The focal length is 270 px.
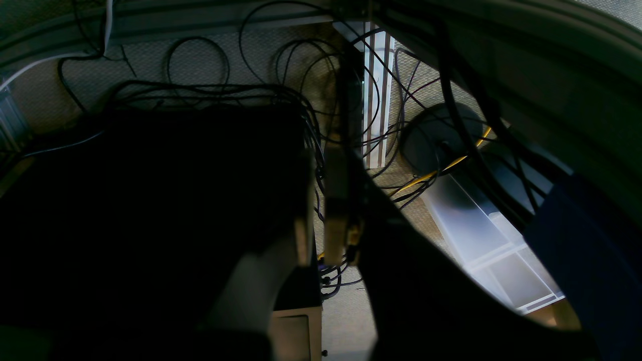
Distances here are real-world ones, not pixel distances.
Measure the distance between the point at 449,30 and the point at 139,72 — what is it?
1.948ft

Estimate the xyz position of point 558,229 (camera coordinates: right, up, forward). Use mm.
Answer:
(114, -23, 133)

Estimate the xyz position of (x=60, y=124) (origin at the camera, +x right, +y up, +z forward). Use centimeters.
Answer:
(-59.5, 13.3, 60.0)

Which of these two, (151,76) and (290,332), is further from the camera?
(151,76)

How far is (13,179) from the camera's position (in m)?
0.41

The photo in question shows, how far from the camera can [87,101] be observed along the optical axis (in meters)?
0.58

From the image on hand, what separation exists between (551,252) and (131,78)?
2.325 ft

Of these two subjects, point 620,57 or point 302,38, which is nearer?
point 620,57

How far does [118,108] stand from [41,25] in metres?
0.18

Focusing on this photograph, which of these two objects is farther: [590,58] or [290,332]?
[290,332]

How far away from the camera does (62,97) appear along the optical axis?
56.4 centimetres

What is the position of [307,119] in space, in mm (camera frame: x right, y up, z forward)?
(-43, 147, 627)

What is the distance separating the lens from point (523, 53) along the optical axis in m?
0.15

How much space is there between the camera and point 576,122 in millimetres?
130

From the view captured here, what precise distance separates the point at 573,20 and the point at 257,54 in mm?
522

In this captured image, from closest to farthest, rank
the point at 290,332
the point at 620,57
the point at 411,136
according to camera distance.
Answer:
1. the point at 620,57
2. the point at 290,332
3. the point at 411,136

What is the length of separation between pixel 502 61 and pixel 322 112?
497 millimetres

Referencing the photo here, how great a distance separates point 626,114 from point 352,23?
0.45m

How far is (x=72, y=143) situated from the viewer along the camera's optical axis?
48.3 centimetres

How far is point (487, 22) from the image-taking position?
0.583 feet

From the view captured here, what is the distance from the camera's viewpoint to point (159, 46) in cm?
52.4

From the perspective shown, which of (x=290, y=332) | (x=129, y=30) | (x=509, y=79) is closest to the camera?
(x=509, y=79)

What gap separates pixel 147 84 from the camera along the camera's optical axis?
56.6cm
